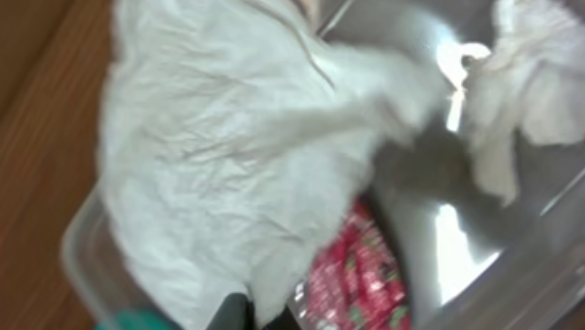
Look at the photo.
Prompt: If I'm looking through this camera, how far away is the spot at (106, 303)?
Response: 27.7 cm

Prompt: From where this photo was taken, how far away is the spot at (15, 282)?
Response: 44.4 cm

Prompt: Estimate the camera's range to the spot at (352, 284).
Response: 30.6 cm

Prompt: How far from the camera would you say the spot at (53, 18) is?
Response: 41.0 cm

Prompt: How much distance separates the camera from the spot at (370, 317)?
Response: 30.8 cm

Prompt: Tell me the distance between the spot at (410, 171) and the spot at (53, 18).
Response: 30.9 cm

